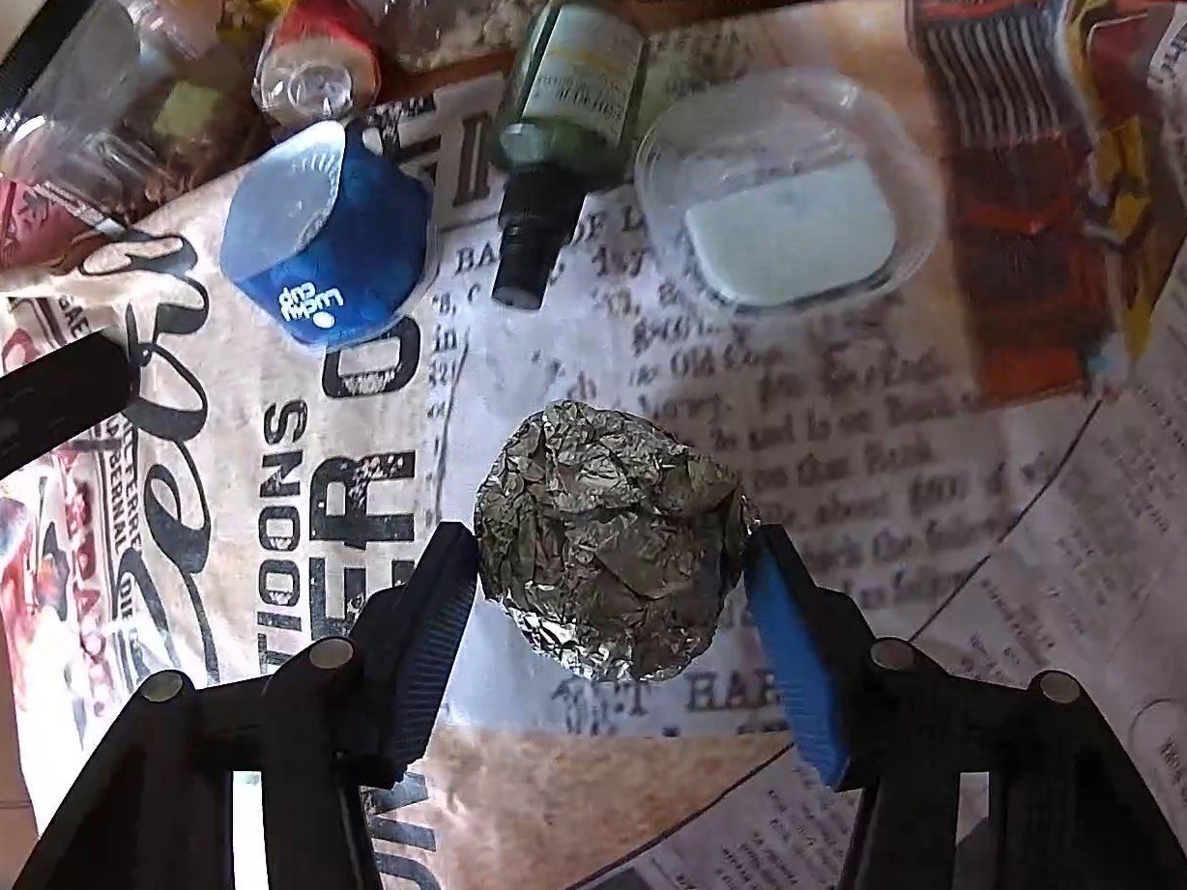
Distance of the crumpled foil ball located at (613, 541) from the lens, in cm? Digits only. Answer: 10.6
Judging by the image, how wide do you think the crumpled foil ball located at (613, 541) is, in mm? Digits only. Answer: 55
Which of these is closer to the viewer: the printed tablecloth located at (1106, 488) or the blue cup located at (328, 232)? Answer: printed tablecloth
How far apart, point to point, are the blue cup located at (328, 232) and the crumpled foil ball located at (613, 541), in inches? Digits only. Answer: 4.6
